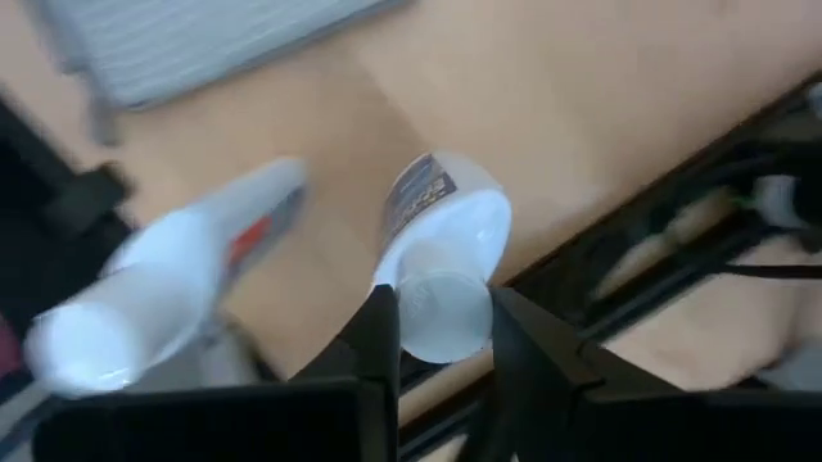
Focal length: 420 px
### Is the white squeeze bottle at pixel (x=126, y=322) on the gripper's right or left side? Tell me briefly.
Left, as far as I can tell.

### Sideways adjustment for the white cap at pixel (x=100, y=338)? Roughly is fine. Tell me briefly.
About 0.09 meters left.

